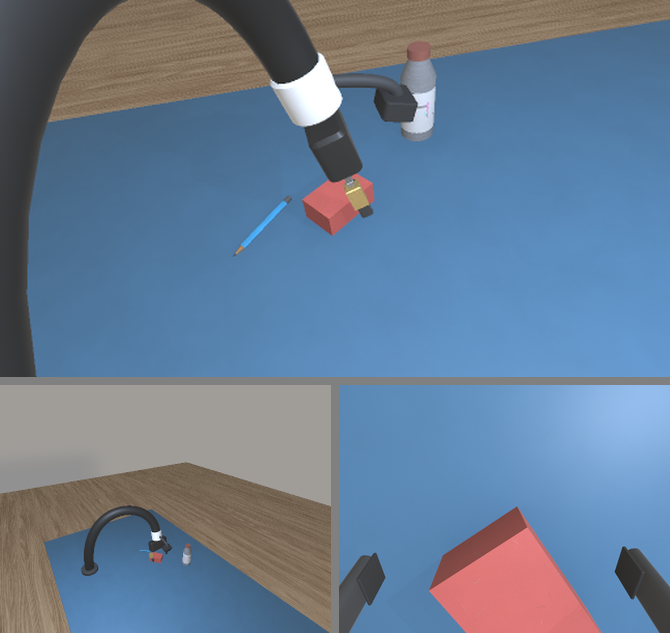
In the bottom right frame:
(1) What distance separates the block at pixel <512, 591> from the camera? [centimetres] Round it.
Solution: The camera is 10 centimetres from the block at pixel <512, 591>.
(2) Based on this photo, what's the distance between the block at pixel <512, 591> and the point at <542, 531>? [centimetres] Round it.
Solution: Best guess: 4 centimetres.
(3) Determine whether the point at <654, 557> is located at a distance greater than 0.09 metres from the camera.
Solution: yes
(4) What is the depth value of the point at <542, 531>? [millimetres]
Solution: Roughly 126 millimetres.
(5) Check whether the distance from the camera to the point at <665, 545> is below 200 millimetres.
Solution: yes
